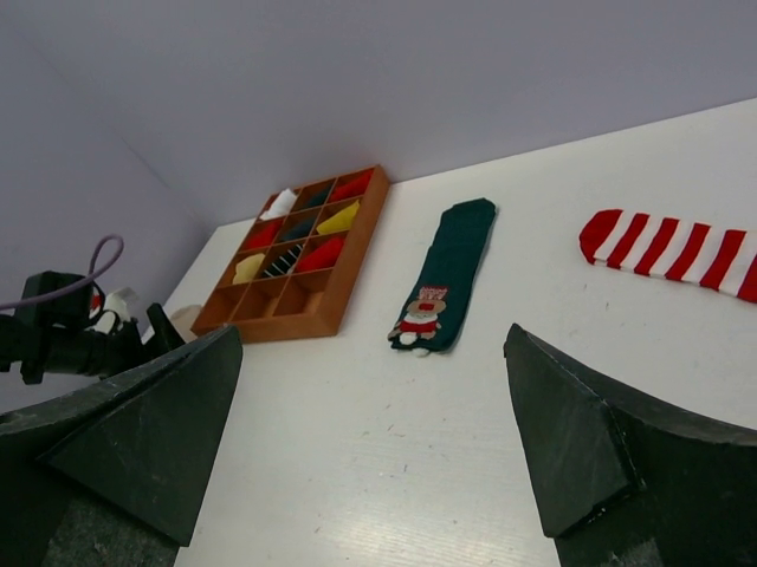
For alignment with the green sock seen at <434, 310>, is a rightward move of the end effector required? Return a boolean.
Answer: True
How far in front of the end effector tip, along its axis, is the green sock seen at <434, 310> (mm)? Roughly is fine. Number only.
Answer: 266
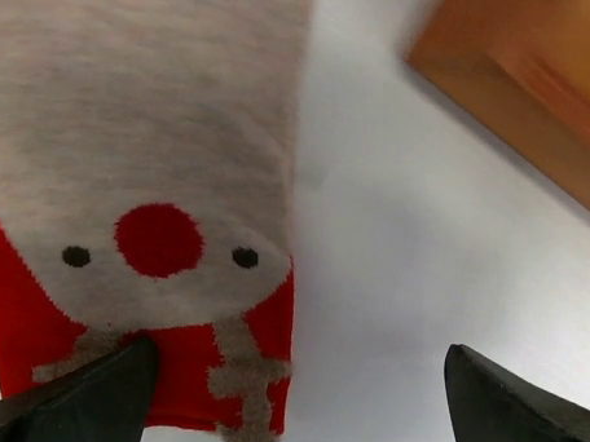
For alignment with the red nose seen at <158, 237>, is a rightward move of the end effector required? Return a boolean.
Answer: False
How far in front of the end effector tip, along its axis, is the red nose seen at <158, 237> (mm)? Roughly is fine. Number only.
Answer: 14
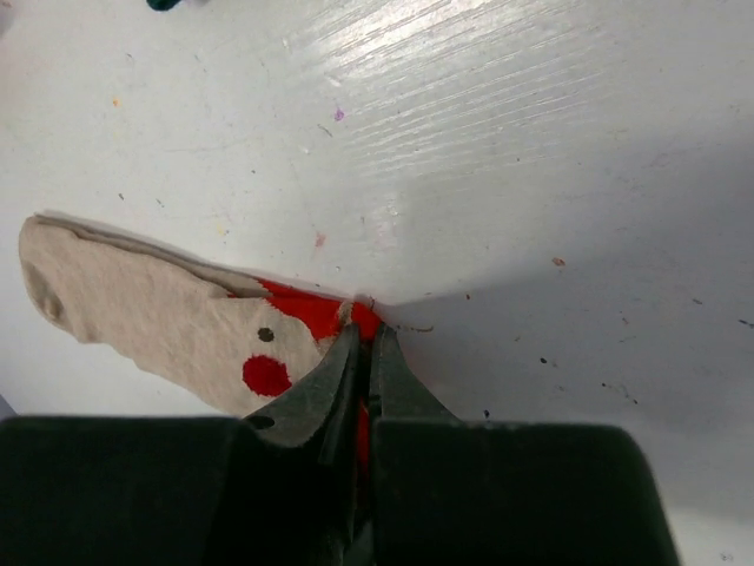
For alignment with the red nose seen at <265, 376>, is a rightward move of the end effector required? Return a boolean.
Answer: False
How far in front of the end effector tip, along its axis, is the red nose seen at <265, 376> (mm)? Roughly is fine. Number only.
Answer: 9
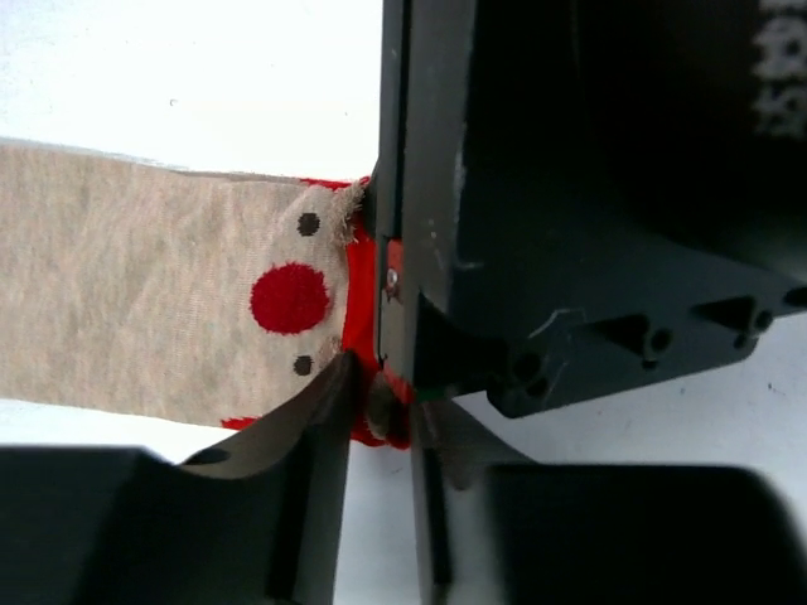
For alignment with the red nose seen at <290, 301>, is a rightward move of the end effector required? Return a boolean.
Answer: False
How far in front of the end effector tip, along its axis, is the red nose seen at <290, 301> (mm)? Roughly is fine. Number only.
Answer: 15
